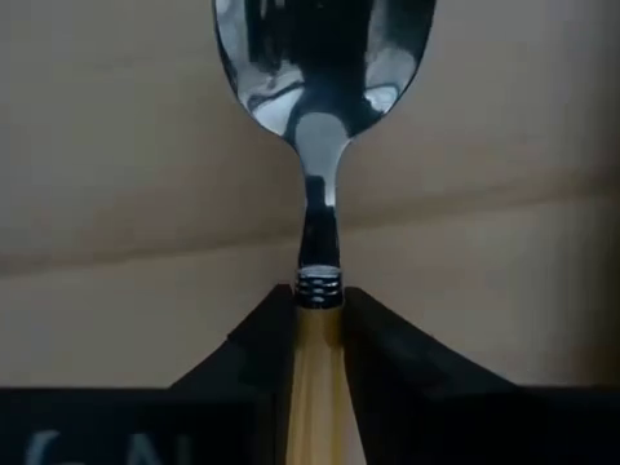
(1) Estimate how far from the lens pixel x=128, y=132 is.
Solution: From where the picture was taken, pixel x=128, y=132 is about 106 millimeters away.
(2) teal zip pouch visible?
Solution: Nope
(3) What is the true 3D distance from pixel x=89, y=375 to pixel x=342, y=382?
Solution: A straight line from pixel x=89, y=375 to pixel x=342, y=382 would be 84 millimeters long.
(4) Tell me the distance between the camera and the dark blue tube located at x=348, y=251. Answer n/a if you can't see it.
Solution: n/a
